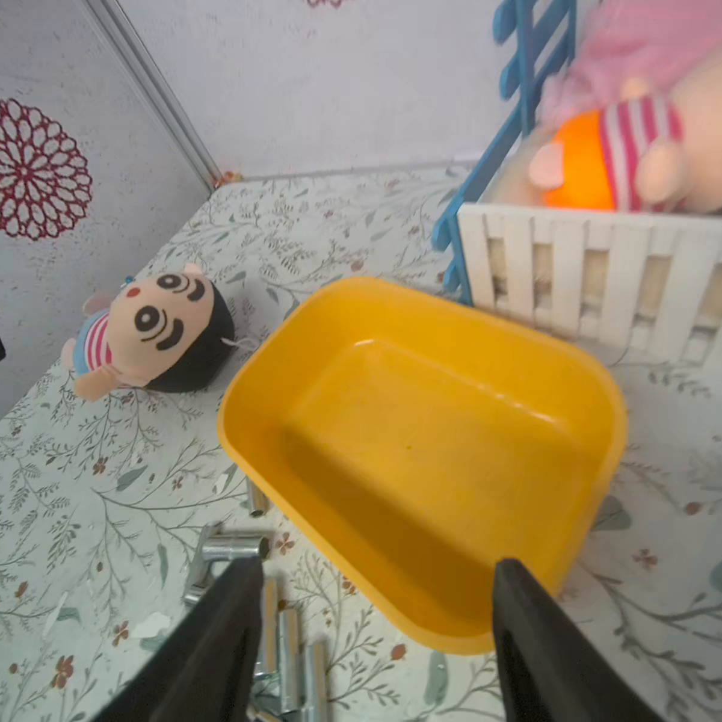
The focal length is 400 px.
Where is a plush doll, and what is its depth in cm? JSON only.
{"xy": [156, 339], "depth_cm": 35.7}
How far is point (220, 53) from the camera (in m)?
0.601
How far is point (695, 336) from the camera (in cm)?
25.4
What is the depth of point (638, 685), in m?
0.190
